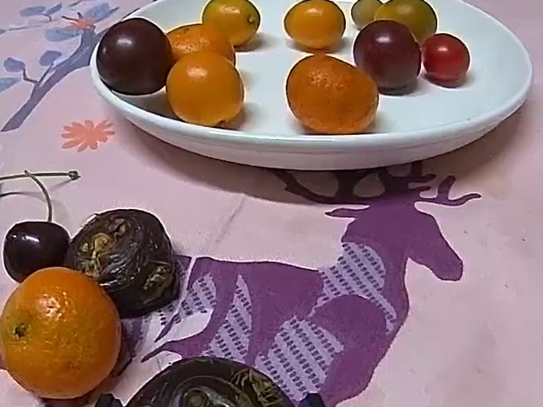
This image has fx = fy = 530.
the orange at 59,335 span across:
4.1 cm
shallower of the white plate at 248,142 and the orange at 59,335:
the orange
